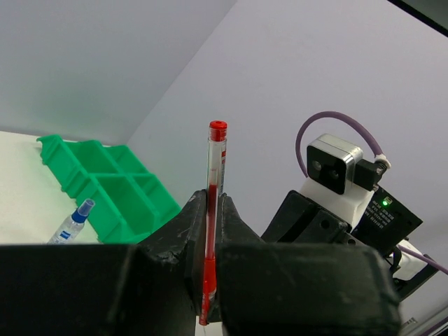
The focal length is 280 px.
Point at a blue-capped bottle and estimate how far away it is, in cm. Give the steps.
Location: (72, 225)
Edges: (66, 218), (80, 230)
Size in the image = sqrt((80 - 66)**2 + (230 - 218)**2) = 18 px
Physical size ~ 3.0 cm
Distance = focal length * physical size / size in the image = 280 * 3.0 / 18 = 46.7 cm
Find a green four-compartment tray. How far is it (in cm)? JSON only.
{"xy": [134, 206], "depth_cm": 67.4}
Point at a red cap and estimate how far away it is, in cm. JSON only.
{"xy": [218, 127], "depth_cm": 12.2}
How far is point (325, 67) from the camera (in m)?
0.766
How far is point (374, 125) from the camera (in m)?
0.718
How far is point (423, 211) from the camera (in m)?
0.673
